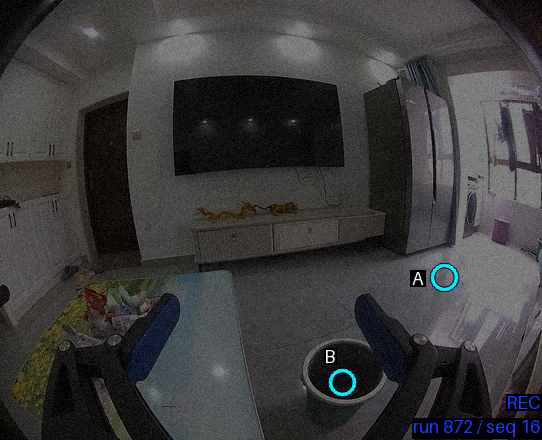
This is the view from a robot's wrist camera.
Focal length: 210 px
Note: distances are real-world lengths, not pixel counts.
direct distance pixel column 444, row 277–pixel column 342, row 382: 1.40 m
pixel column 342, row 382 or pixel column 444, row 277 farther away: pixel column 444, row 277
